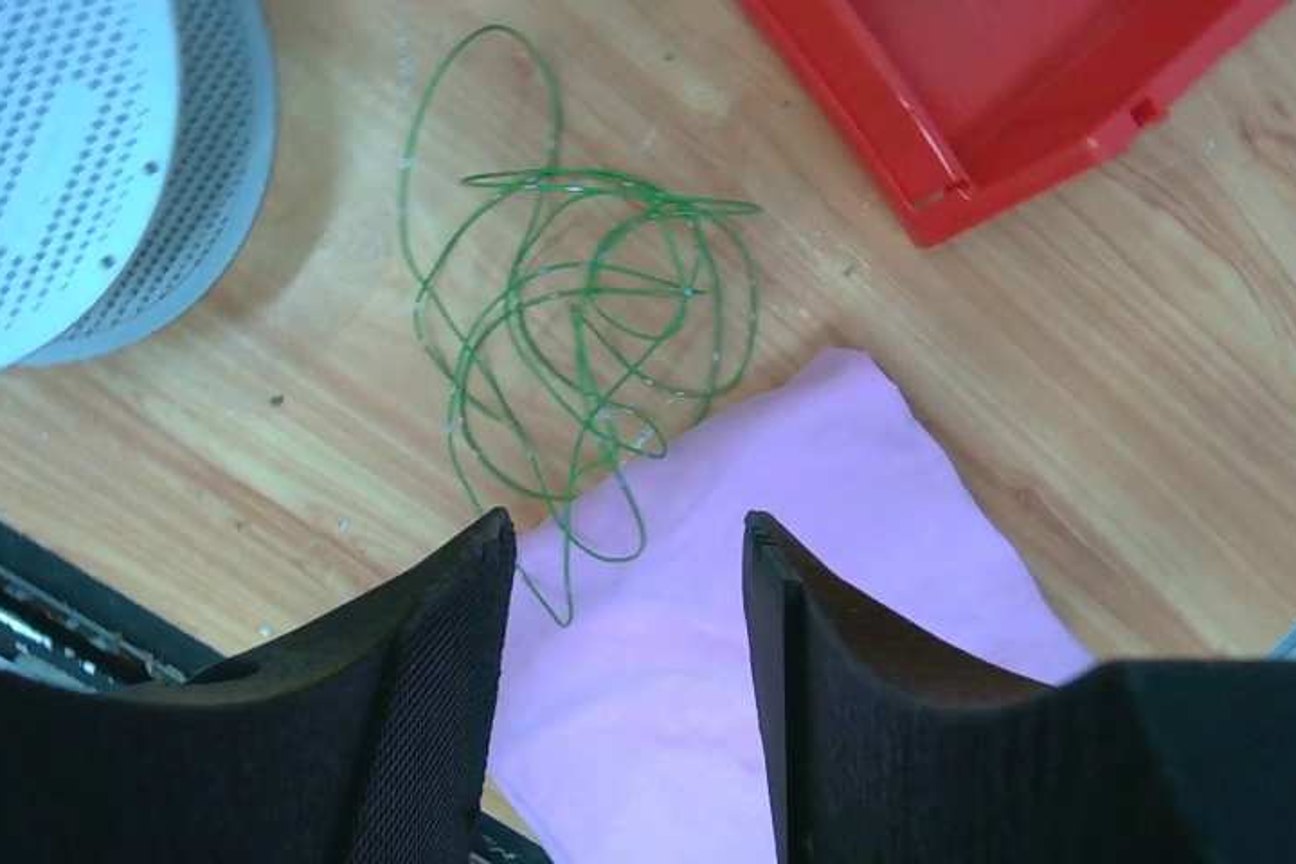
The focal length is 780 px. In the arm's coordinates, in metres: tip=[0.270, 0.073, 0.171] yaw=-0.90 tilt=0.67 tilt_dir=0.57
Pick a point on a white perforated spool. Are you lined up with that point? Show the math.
White perforated spool: at (47, 76)
Spot straight below the gripper: (616, 395)
Offset right in the picture ≈ -0.154 m
Offset up in the picture ≈ 0.100 m
Picture right, in the arm's axes = (cos(yaw), sin(yaw)) = (cos(-0.90), sin(-0.90)) = (0.622, -0.783)
Picture up, in the arm's axes = (-sin(yaw), cos(yaw)) = (0.783, 0.622)
Move = offset right * picture right + offset up * picture up = -0.154 * (0.622, -0.783) + 0.100 * (0.783, 0.622) = (-0.017, 0.183) m
Goal = tip + move = (0.270, 0.073) + (-0.017, 0.183) = (0.253, 0.256) m
Distance to move = sqrt((-0.017)^2 + 0.183^2) = 0.184 m
Lined up (within 0.02 m)? 0.184 >= 0.02, so no
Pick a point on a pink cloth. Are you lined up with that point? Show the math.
Pink cloth: at (623, 751)
Spot straight below the gripper: (616, 395)
Offset right in the picture ≈ 0.001 m
Offset up in the picture ≈ -0.142 m
Picture right, in the arm's axes = (cos(yaw), sin(yaw)) = (cos(-0.90), sin(-0.90)) = (0.622, -0.783)
Picture up, in the arm's axes = (-sin(yaw), cos(yaw)) = (0.783, 0.622)
Move = offset right * picture right + offset up * picture up = 0.001 * (0.622, -0.783) + (-0.142) * (0.783, 0.622) = (-0.111, -0.089) m
Goal = tip + move = (0.270, 0.073) + (-0.111, -0.089) = (0.159, -0.016) m
Distance to move = sqrt((-0.111)^2 + (-0.089)^2) = 0.142 m
Lined up (within 0.02 m)? 0.142 >= 0.02, so no
